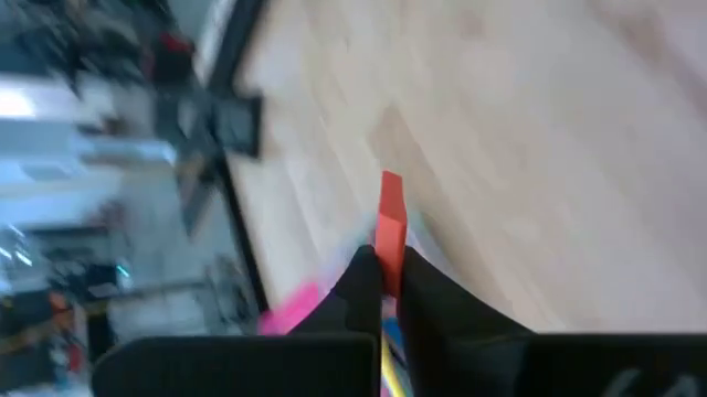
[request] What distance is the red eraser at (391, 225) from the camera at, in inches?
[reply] Relative to the camera, the red eraser at (391, 225) sits at a depth of 3.8 in.
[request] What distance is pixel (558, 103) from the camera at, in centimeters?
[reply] In camera coordinates, pixel (558, 103) has a depth of 20.6 cm.
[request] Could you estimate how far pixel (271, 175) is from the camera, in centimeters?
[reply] Along the camera's viewing axis, pixel (271, 175) is 49.5 cm out.
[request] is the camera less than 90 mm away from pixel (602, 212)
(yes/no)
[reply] no
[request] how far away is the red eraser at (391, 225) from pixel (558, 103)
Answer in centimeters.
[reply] distance from pixel (558, 103) to the red eraser at (391, 225) is roughly 16.7 cm
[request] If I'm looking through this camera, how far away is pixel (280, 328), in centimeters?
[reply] The z-distance from the camera to pixel (280, 328) is 42.7 cm.
